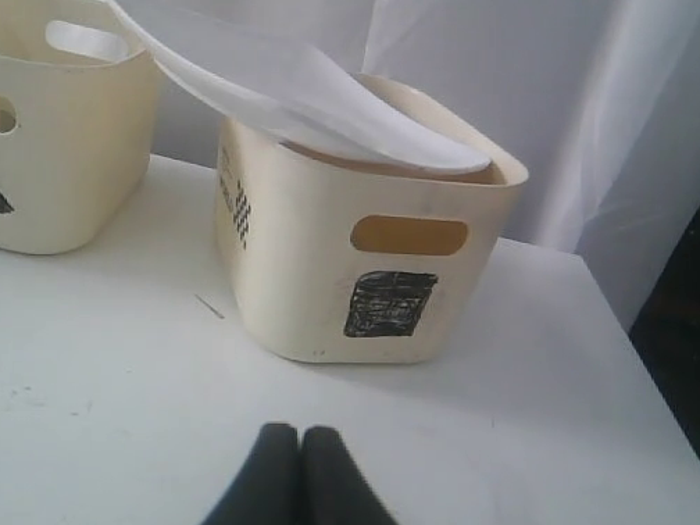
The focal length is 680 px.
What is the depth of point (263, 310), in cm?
44.1
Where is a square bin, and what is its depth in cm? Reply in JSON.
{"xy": [363, 247], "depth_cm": 40.5}
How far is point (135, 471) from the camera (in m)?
0.347
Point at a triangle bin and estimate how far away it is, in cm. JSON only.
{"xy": [3, 114], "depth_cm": 46.1}
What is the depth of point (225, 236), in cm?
51.0
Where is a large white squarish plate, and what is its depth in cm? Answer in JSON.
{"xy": [272, 75], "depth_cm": 52.7}
